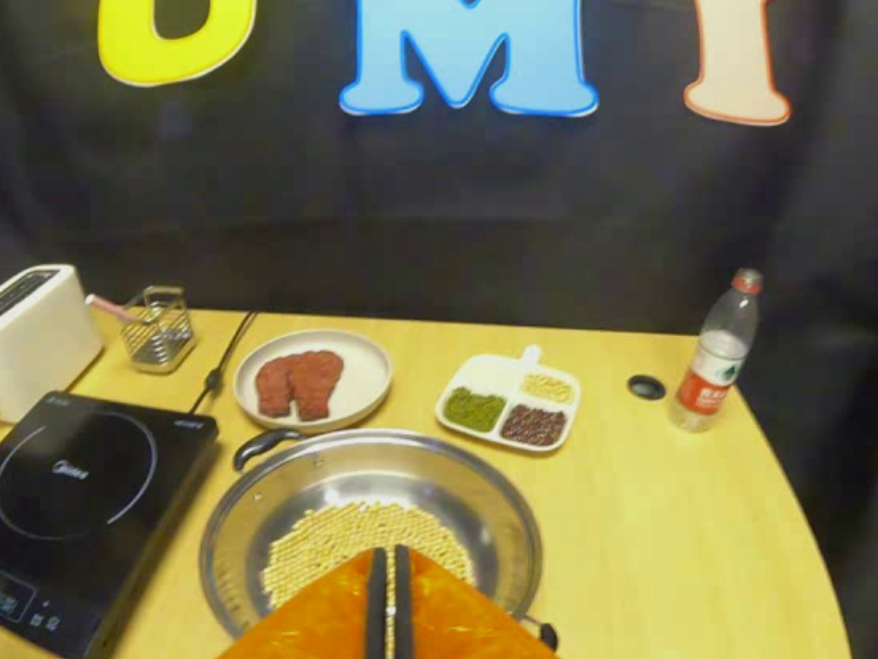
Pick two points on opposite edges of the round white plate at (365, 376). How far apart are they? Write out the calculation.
Real span ≈ 21.0 cm
Edges: (233, 381), (390, 381)
Span in pixels = 390 - 233 = 157 px
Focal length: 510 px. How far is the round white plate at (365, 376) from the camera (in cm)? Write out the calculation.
Distance from the camera = focal length * real span / span in pixels = 510 * 21.0 / 157 = 68.2 cm
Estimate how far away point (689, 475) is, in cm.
48.9
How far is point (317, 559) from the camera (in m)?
0.432
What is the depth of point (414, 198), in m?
0.707
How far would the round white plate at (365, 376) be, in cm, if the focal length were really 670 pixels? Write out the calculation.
Distance from the camera = focal length * real span / span in pixels = 670 * 21.0 / 157 = 89.6 cm
